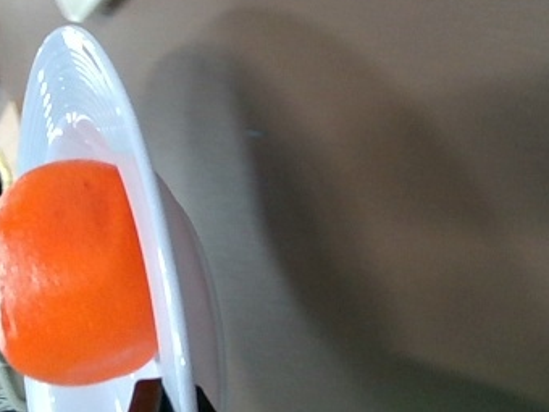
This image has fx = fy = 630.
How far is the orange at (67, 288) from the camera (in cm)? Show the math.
Physical size ≈ 6.8 cm
Endpoints: (48, 163), (82, 383)
Size in pixels = √((82 − 48)² + (383 − 163)²) = 223 px
Depth = focal length × physical size ÷ size in pixels = 630 × 6.8 ÷ 223 = 19.2 cm
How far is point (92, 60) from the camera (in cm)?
18.4
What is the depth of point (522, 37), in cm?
11.4
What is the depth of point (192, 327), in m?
0.16
